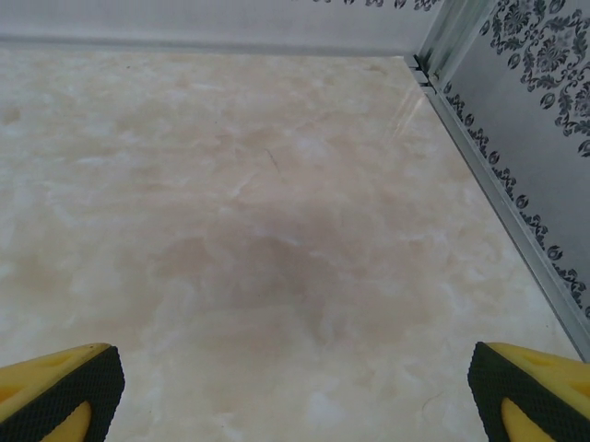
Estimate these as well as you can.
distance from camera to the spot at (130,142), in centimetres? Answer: The spot at (130,142) sits about 27.6 centimetres away.
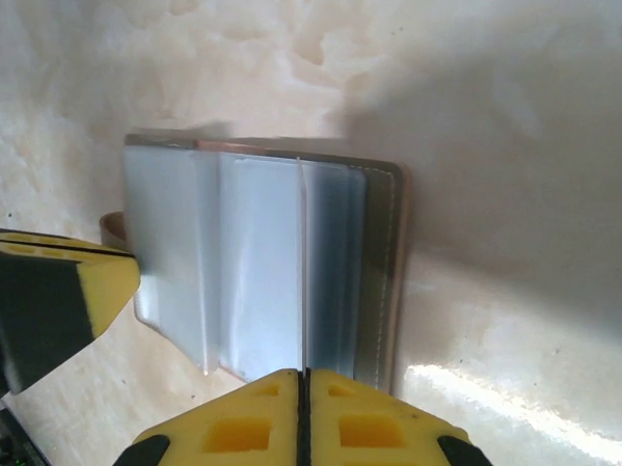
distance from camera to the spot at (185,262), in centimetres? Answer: The spot at (185,262) sits about 17.7 centimetres away.
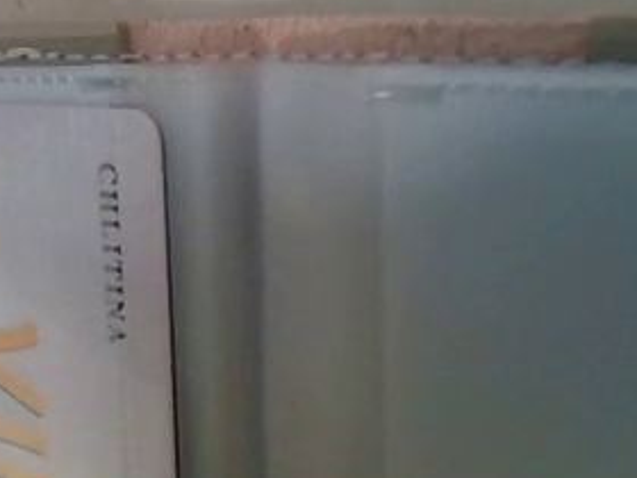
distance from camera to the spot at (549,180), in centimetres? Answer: The spot at (549,180) sits about 6.8 centimetres away.
